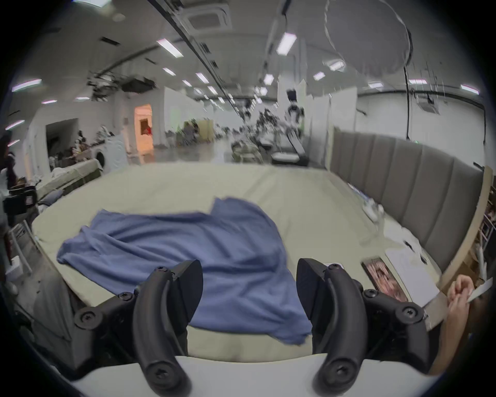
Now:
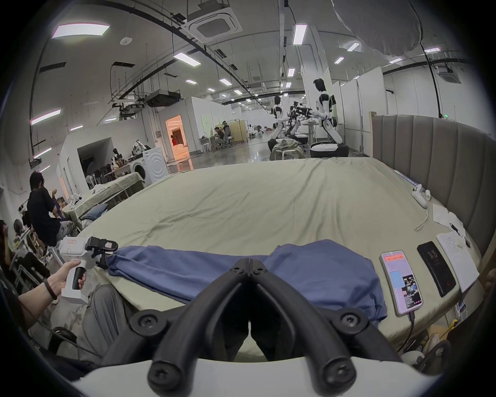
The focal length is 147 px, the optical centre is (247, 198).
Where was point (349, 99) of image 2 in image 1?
[320, 115]
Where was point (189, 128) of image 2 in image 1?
[157, 120]
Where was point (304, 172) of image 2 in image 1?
[255, 177]
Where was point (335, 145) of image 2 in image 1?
[296, 155]
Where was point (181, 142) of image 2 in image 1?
[147, 133]
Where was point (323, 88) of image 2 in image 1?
[294, 99]
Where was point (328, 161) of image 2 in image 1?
[284, 170]
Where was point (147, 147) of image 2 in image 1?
[111, 134]
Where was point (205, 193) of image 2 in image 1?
[155, 189]
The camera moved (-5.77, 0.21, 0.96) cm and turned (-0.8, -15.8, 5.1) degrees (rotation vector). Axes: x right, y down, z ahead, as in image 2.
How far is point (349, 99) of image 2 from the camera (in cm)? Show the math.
Match in image 1: (320, 115)
Lens distortion: too large to triangulate
Estimated depth ~ 249.1 cm
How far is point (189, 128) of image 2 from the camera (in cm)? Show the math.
Match in image 1: (157, 120)
Lens distortion: too large to triangulate
Estimated depth ~ 674.8 cm
